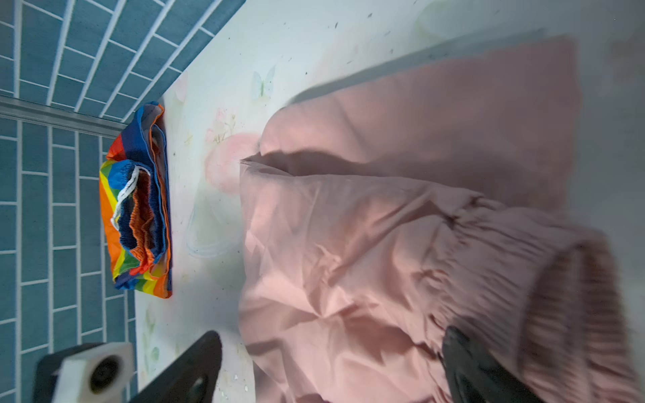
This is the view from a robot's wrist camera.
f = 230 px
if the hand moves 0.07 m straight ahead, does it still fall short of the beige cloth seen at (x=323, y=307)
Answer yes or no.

no

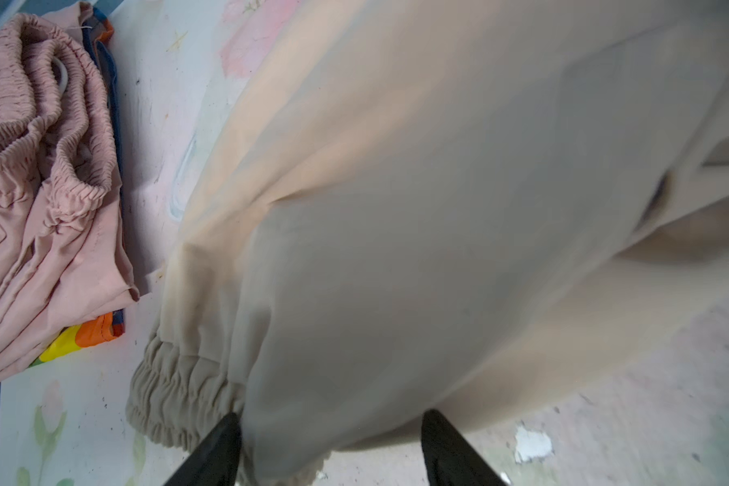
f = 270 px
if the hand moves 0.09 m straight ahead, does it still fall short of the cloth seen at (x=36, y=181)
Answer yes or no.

yes

